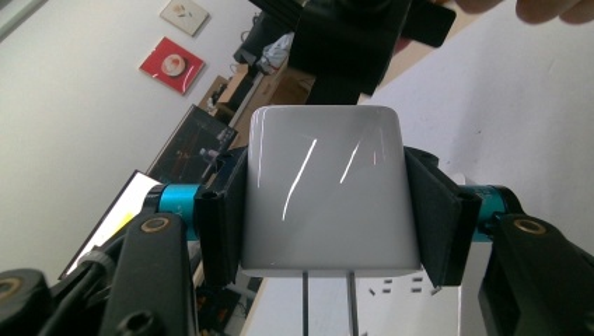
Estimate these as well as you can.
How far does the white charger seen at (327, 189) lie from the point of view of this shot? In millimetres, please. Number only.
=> 86
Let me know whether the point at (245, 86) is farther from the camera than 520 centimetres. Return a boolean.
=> False
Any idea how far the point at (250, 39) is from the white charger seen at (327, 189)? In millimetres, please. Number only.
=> 3424
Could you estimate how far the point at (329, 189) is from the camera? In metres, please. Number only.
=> 0.086
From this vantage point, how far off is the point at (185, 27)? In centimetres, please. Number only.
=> 322.6
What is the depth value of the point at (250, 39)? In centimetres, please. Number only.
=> 319.0
